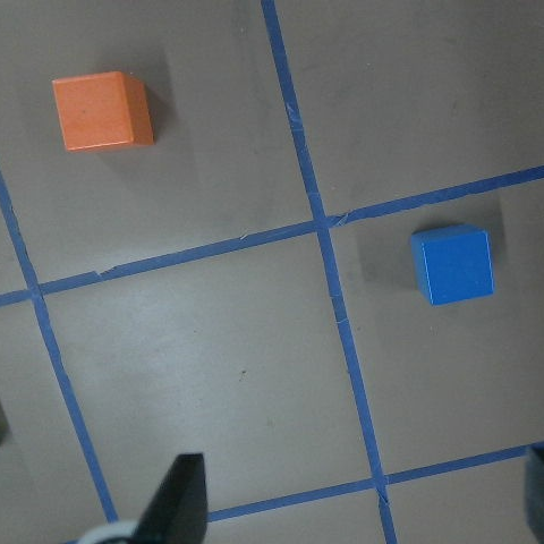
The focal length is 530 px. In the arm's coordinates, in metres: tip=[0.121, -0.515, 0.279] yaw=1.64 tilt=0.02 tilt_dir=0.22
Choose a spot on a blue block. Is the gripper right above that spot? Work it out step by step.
Blue block: pixel (452, 260)
Where the gripper would land: (337, 296)
Gap right in the picture ≈ 0.084 m
Gap up in the picture ≈ 0.034 m
Picture right, in the arm's axes = (cos(yaw), sin(yaw)) = (cos(1.64), sin(1.64)) = (-0.069, 0.998)
Picture up, in the arm's axes = (-sin(yaw), cos(yaw)) = (-0.998, -0.069)
Move = gap right × picture right + gap up × picture up = 0.084 × (-0.069, 0.998) + 0.034 × (-0.998, -0.069) = (-0.040, 0.081) m
New position = tip + move = (0.121, -0.515) + (-0.040, 0.081) = (0.081, -0.434) m
Length of the move = √((-0.040)² + 0.081²) = 0.090 m
Lined up (within 0.02 m)? 0.090 ≥ 0.02, so no
